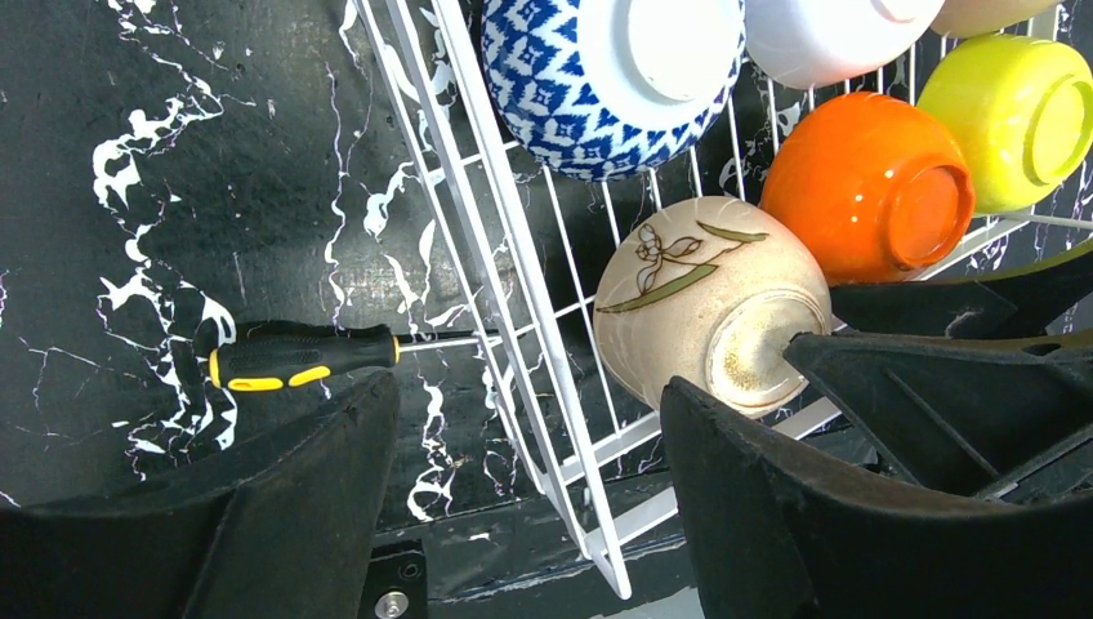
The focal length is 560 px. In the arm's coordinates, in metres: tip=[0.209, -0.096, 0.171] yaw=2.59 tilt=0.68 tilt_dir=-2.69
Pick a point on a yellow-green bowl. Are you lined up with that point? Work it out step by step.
Yellow-green bowl: at (1007, 93)
Spot straight below the gripper: (409, 263)
Error right in the image ≈ 0.310 m
Error up in the image ≈ 0.086 m
Image right, in the arm's axes = (cos(yaw), sin(yaw)) = (cos(2.59), sin(2.59)) = (-0.852, 0.524)
Image up, in the arm's axes = (-sin(yaw), cos(yaw)) = (-0.524, -0.852)
Move = error right × image right + error up × image up = 0.310 × (-0.852, 0.524) + 0.086 × (-0.524, -0.852) = (-0.309, 0.089) m
Target = tip + move = (0.209, -0.096) + (-0.309, 0.089) = (-0.100, -0.007) m
Length of the move = √((-0.309)² + 0.089²) = 0.322 m
Lined up (within 0.02 m)? 0.322 ≥ 0.02, so no
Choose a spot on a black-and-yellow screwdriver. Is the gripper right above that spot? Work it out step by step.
Black-and-yellow screwdriver: at (271, 361)
Spot straight below the gripper: (409, 263)
Error right in the image ≈ -0.069 m
Error up in the image ≈ -0.035 m
Image right, in the arm's axes = (cos(yaw), sin(yaw)) = (cos(2.59), sin(2.59)) = (-0.852, 0.524)
Image up, in the arm's axes = (-sin(yaw), cos(yaw)) = (-0.524, -0.852)
Move = error right × image right + error up × image up = -0.069 × (-0.852, 0.524) + (-0.035) × (-0.524, -0.852) = (0.077, -0.006) m
Target = tip + move = (0.209, -0.096) + (0.077, -0.006) = (0.286, -0.102) m
Length of the move = √(0.077² + (-0.006)²) = 0.077 m
Lined up (within 0.02 m)? 0.077 ≥ 0.02, so no
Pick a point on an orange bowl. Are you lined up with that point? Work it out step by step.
Orange bowl: at (870, 194)
Spot straight below the gripper: (409, 263)
Error right in the image ≈ 0.205 m
Error up in the image ≈ 0.037 m
Image right, in the arm's axes = (cos(yaw), sin(yaw)) = (cos(2.59), sin(2.59)) = (-0.852, 0.524)
Image up, in the arm's axes = (-sin(yaw), cos(yaw)) = (-0.524, -0.852)
Move = error right × image right + error up × image up = 0.205 × (-0.852, 0.524) + 0.037 × (-0.524, -0.852) = (-0.194, 0.076) m
Target = tip + move = (0.209, -0.096) + (-0.194, 0.076) = (0.015, -0.020) m
Length of the move = √((-0.194)² + 0.076²) = 0.208 m
Lined up (within 0.02 m)? 0.208 ≥ 0.02, so no
